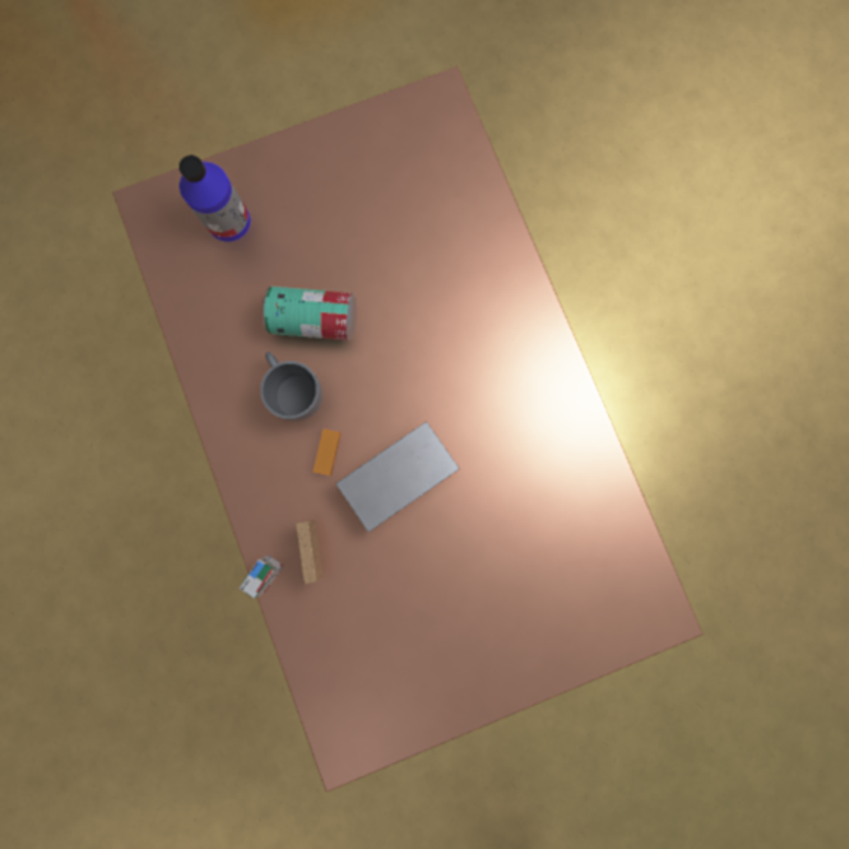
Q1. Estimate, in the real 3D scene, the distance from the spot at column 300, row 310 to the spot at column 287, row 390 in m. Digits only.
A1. 0.119

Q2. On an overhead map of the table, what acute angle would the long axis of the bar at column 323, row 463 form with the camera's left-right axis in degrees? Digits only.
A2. 78

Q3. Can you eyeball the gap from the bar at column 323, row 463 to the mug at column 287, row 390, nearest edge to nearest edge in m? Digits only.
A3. 0.023

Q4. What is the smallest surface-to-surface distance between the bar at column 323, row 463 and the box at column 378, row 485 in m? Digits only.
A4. 0.017

